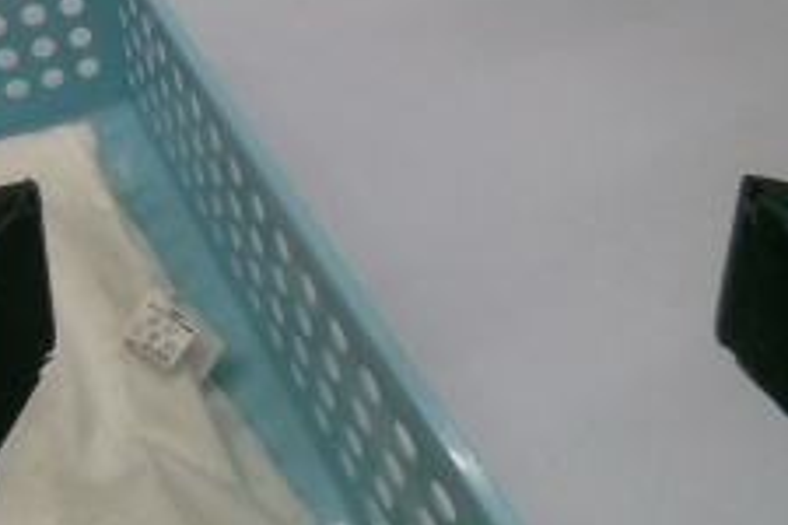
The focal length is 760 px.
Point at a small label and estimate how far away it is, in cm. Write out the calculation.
Pixel: (159, 330)
Endpoints: (144, 356), (181, 300)
Size in pixels = √((181 − 144)² + (356 − 300)²) = 67 px
True size ≈ 1.9 cm
Distance from the camera = focal length × true size ÷ size in pixels = 760 × 1.9 ÷ 67 = 21.6 cm
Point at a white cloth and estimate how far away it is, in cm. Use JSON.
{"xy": [138, 495], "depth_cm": 20.4}
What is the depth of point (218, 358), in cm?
25.5
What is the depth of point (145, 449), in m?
0.213
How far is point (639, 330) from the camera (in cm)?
26.6
